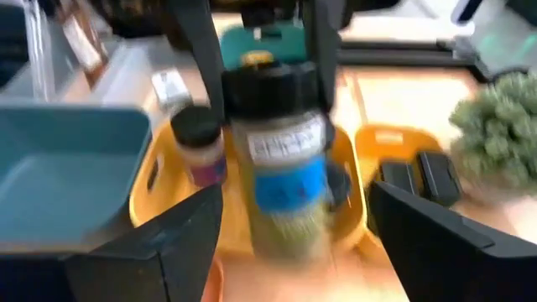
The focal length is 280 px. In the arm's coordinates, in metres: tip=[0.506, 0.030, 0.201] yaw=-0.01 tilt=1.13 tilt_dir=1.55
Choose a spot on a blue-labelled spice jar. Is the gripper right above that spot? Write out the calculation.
Blue-labelled spice jar: pixel (281, 169)
Where the gripper would land: (284, 251)
Offset right in the picture ~ -0.004 m
Offset up in the picture ~ 0.023 m
Picture right, in the arm's axes = (cos(yaw), sin(yaw)) = (cos(-0.01), sin(-0.01)) = (1.000, -0.010)
Picture up, in the arm's axes = (-sin(yaw), cos(yaw)) = (0.010, 1.000)
Move = offset right * picture right + offset up * picture up = -0.004 * (1.000, -0.010) + 0.023 * (0.010, 1.000) = (-0.004, 0.023) m
Target = tip + move = (0.506, 0.030) + (-0.004, 0.023) = (0.502, 0.053) m
Distance to move = sqrt((-0.004)**2 + 0.023**2) = 0.023 m
Lined up (within 0.02 m)? 0.023 >= 0.02, so no
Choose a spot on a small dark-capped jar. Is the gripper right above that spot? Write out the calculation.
Small dark-capped jar: pixel (200, 146)
Where the gripper would land: (284, 251)
Offset right in the picture ~ -0.071 m
Offset up in the picture ~ 0.116 m
Picture right, in the arm's axes = (cos(yaw), sin(yaw)) = (cos(-0.01), sin(-0.01)) = (1.000, -0.010)
Picture up, in the arm's axes = (-sin(yaw), cos(yaw)) = (0.010, 1.000)
Move = offset right * picture right + offset up * picture up = -0.071 * (1.000, -0.010) + 0.116 * (0.010, 1.000) = (-0.070, 0.117) m
Target = tip + move = (0.506, 0.030) + (-0.070, 0.117) = (0.436, 0.147) m
Distance to move = sqrt((-0.070)**2 + 0.117**2) = 0.136 m
Lined up (within 0.02 m)? 0.136 >= 0.02, so no
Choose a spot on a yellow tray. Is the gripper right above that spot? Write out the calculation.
Yellow tray: pixel (152, 179)
Where the gripper would land: (284, 251)
Offset right in the picture ~ -0.120 m
Offset up in the picture ~ 0.103 m
Picture right, in the arm's axes = (cos(yaw), sin(yaw)) = (cos(-0.01), sin(-0.01)) = (1.000, -0.010)
Picture up, in the arm's axes = (-sin(yaw), cos(yaw)) = (0.010, 1.000)
Move = offset right * picture right + offset up * picture up = -0.120 * (1.000, -0.010) + 0.103 * (0.010, 1.000) = (-0.119, 0.104) m
Target = tip + move = (0.506, 0.030) + (-0.119, 0.104) = (0.387, 0.134) m
Distance to move = sqrt((-0.119)**2 + 0.104**2) = 0.158 m
Lined up (within 0.02 m)? 0.158 >= 0.02, so no
